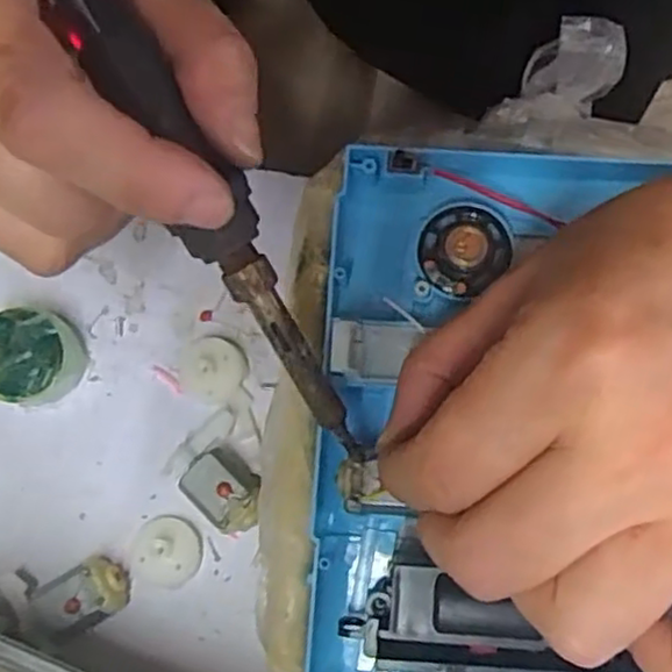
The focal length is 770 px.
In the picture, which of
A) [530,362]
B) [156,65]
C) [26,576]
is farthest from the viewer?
[26,576]

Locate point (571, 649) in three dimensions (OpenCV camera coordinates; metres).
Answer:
(0.050, 0.067, 0.158)

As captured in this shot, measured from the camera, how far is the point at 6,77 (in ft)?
0.507

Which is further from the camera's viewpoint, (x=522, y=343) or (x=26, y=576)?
(x=26, y=576)

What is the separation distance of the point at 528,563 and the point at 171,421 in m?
0.154

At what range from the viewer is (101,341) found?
285 millimetres

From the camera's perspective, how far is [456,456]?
0.164 m

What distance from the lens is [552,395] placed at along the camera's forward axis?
0.152m

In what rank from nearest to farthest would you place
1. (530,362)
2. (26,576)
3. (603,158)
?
(530,362) → (603,158) → (26,576)

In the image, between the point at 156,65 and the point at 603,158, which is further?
the point at 603,158

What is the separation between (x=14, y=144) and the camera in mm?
159

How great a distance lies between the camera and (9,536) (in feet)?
0.900

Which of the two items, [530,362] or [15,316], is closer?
[530,362]

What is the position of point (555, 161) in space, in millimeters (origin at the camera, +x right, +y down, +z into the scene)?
(69, -55, 244)

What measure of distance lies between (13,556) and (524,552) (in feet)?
0.631

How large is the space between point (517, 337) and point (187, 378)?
148 millimetres

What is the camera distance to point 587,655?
15.6 cm

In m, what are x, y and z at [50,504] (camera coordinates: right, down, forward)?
(-0.100, 0.059, 0.275)

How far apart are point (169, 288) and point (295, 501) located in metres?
0.101

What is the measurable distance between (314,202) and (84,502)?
0.131 metres

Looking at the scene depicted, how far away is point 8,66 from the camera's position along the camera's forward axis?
0.155 metres

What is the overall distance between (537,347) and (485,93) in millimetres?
241

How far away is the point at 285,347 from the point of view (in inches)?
8.03
